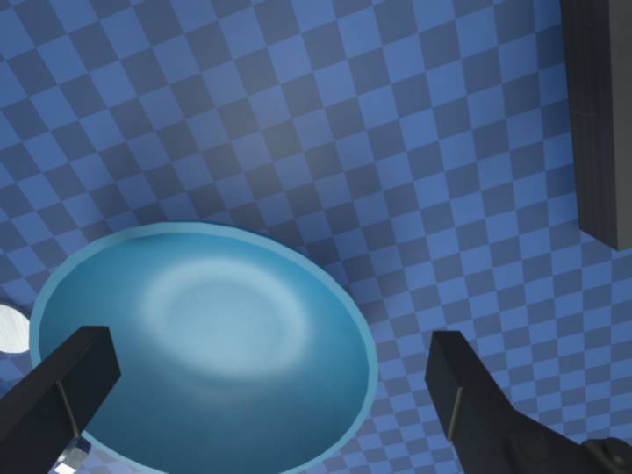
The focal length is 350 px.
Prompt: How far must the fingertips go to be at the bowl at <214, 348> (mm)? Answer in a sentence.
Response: Measured from the fingertips, the bowl at <214, 348> is 57 mm away.

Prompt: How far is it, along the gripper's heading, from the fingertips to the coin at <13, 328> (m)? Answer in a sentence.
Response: Moving straight along its axis, the tool tip reaches the level of the coin at <13, 328> after 0.039 m.

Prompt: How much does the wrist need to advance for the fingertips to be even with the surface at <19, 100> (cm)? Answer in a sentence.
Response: The axial distance from the jaws to the surface at <19, 100> is 3.9 cm.

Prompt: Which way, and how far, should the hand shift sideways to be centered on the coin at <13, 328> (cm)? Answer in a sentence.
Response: Measured sideways from the fingers, the position of the coin at <13, 328> is 11.0 cm to the left.

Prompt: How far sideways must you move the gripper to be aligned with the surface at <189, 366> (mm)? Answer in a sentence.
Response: The left/right displacement of the surface at <189, 366> relative to the tool tip is 41 mm to the left.

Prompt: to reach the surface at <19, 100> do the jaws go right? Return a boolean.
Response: False

